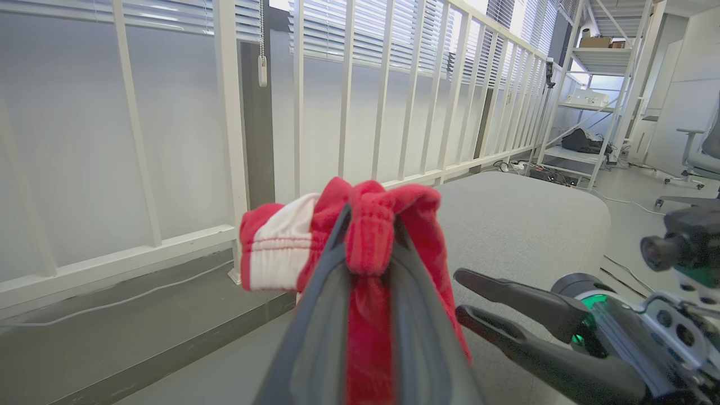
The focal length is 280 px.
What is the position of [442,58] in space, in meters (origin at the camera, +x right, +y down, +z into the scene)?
(0.449, -0.723, 1.439)

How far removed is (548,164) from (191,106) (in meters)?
3.638

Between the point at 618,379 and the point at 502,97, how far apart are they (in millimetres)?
2392

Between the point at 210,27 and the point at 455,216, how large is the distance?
31.13 inches

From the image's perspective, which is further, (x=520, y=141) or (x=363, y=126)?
(x=520, y=141)

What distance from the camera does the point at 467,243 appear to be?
58.5 centimetres

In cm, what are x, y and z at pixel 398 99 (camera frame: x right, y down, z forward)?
(18.9, -44.8, 128.6)

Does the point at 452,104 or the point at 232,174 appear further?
the point at 452,104

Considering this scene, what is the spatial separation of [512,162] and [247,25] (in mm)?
2918

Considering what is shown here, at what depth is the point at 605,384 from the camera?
0.380ft

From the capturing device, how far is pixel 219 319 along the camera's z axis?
68.5 cm

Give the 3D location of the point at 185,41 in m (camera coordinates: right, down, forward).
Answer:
(-0.492, -0.435, 0.760)

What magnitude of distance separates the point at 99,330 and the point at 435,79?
5.063 ft

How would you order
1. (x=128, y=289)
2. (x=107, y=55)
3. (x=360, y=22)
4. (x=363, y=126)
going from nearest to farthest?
(x=107, y=55) < (x=128, y=289) < (x=360, y=22) < (x=363, y=126)

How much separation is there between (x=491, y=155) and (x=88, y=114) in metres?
2.462

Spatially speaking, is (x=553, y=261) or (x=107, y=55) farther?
(x=107, y=55)

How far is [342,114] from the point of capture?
94.3 centimetres

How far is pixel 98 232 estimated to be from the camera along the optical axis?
2.427ft

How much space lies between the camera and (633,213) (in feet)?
6.355

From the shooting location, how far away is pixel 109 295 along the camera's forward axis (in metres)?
0.727

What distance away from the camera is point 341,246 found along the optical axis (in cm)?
8.2

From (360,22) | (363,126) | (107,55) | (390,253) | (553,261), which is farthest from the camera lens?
(363,126)

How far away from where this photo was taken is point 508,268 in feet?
1.706
